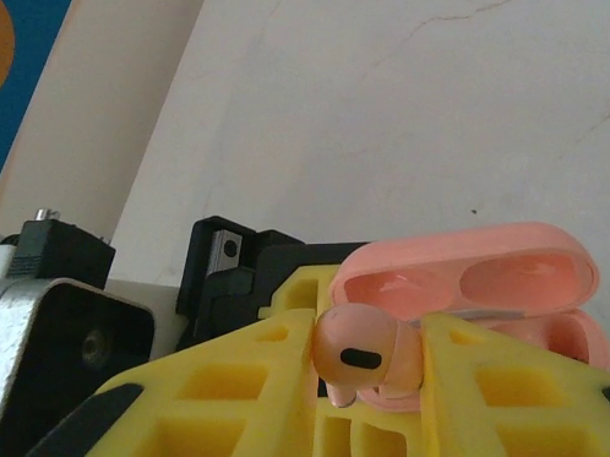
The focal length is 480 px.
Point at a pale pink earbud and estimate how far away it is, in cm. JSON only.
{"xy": [364, 349], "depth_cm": 8.3}
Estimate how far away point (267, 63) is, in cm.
48.9
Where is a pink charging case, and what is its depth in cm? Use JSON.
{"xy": [519, 278], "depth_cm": 10.8}
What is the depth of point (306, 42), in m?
0.454
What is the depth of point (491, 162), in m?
0.286
